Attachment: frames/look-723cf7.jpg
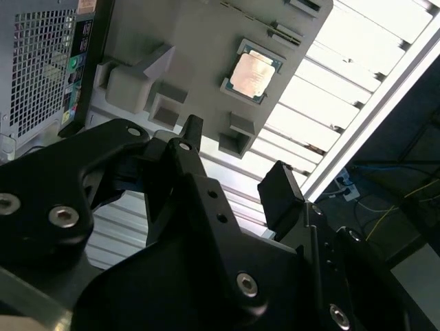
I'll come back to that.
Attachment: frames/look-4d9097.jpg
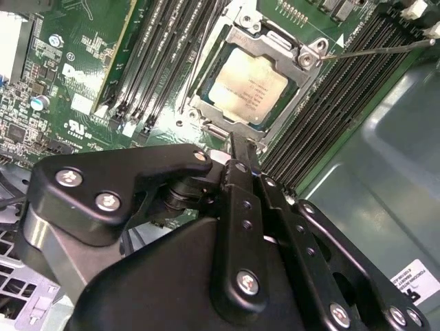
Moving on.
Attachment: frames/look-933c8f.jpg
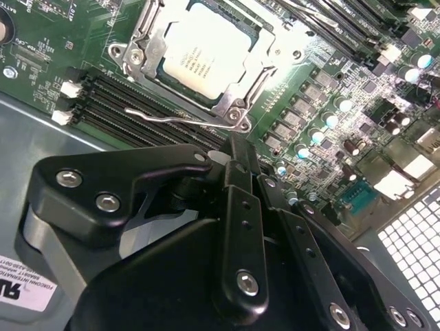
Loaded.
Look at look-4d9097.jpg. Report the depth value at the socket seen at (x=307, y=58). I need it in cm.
Approximately 18.0 centimetres
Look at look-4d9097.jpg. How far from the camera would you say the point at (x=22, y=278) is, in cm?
Approximately 21.4 centimetres
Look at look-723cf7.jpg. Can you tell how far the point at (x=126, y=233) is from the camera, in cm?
Approximately 49.5 centimetres
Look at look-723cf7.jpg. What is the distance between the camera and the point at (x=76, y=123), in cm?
Approximately 35.5 centimetres
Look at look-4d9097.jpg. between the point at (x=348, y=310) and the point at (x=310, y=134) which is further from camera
The point at (x=310, y=134)
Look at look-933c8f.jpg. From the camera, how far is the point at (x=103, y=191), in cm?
Approximately 7.3 centimetres
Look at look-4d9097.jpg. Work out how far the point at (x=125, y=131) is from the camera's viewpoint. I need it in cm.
Approximately 18.5 centimetres
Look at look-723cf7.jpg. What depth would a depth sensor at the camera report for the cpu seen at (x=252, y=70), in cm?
Approximately 31.3 centimetres
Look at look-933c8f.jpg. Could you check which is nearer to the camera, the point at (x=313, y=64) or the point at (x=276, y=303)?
The point at (x=276, y=303)
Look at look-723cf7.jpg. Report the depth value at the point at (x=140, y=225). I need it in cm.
Approximately 48.1 centimetres
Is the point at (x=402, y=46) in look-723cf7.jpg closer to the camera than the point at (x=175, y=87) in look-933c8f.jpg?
No
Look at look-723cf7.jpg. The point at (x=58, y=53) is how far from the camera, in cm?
Approximately 25.5 centimetres
